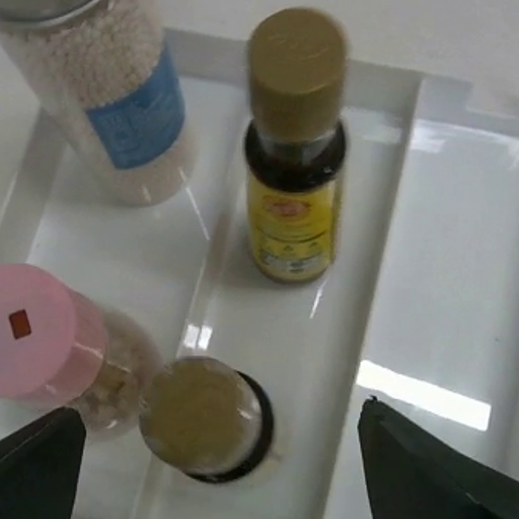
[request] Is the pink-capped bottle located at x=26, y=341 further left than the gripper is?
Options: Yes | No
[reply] Yes
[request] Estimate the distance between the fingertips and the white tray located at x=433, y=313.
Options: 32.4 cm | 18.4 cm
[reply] 18.4 cm
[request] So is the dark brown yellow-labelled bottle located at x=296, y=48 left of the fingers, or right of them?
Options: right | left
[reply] right
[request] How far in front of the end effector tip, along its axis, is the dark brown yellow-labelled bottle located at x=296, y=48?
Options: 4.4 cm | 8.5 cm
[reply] 8.5 cm
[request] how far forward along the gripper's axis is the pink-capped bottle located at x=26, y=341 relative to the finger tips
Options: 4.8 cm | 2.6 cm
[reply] 4.8 cm
